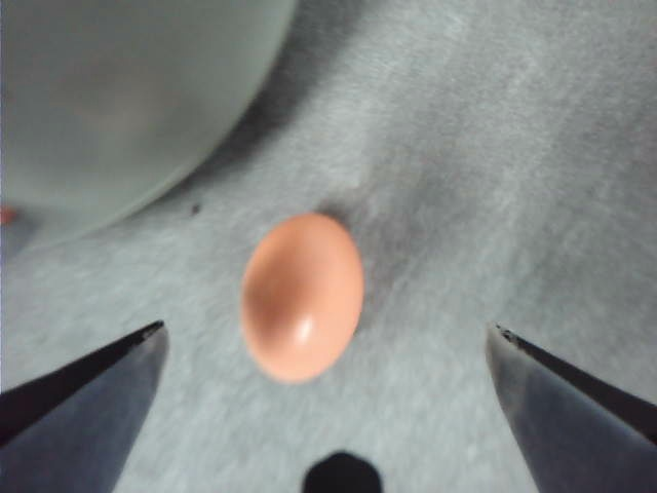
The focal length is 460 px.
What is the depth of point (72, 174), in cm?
12.9
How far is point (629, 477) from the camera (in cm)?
8.1
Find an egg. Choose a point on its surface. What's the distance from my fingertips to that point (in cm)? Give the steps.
Where the fingertips would meet: pixel (336, 334), depth ≈ 13.4 cm
Egg: pixel (303, 296), depth ≈ 15.5 cm
Ahead = object depth − fingertip depth = 15.5 − 13.4 = 2.1 cm
Right of the fingertips ≈ -1.1 cm
Down from the fingertips ≈ -0.9 cm
Straight-line distance = √(ahead² + right² + down²) = √(2.1² + (-1.1)² + (-0.9)²) = 2.5 cm
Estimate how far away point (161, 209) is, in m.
0.20
